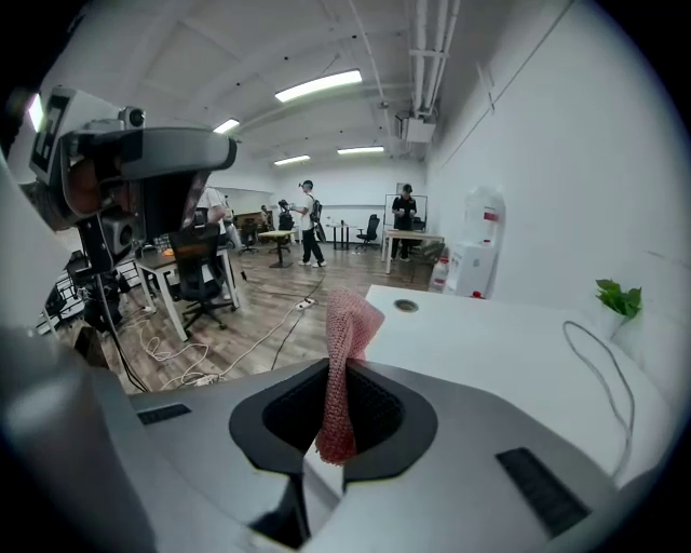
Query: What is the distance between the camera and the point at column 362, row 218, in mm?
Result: about 5404 millimetres
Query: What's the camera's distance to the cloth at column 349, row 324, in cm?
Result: about 11.3 centimetres
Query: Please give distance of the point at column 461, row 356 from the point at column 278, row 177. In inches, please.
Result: about 294.6 inches
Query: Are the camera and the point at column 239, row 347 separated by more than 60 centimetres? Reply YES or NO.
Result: YES
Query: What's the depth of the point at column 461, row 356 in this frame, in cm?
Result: about 24.6 centimetres
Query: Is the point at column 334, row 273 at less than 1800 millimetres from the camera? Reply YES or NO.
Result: NO
